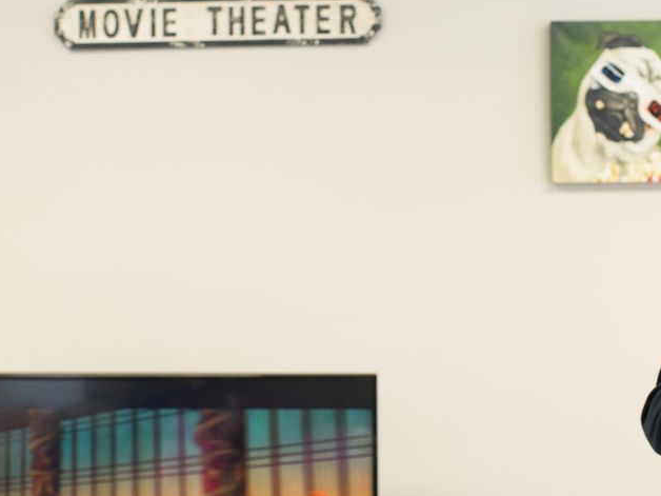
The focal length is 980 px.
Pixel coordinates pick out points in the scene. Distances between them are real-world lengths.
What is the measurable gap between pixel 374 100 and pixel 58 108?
31.4 inches

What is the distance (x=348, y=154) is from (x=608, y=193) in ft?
2.13

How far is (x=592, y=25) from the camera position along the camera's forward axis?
233 cm

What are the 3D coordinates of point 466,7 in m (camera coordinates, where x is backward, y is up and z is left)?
(-2.38, 0.59, -0.34)

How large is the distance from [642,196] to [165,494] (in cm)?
132

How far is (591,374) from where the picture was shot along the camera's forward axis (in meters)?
2.42

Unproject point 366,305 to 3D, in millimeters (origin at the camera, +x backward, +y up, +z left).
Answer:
(-2453, -143, -91)

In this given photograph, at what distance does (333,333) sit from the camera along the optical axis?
247 cm

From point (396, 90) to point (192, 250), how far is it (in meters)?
0.65

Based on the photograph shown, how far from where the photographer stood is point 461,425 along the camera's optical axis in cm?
244

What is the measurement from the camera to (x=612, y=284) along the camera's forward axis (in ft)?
7.89

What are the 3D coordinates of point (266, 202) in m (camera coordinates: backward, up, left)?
(-2.46, 0.11, 0.16)

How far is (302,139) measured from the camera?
8.01ft

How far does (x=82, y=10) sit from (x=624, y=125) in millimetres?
1371

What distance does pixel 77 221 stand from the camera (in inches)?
98.8

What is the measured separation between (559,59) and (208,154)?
0.90 meters

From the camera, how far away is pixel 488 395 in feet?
8.00

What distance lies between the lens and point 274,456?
216 centimetres
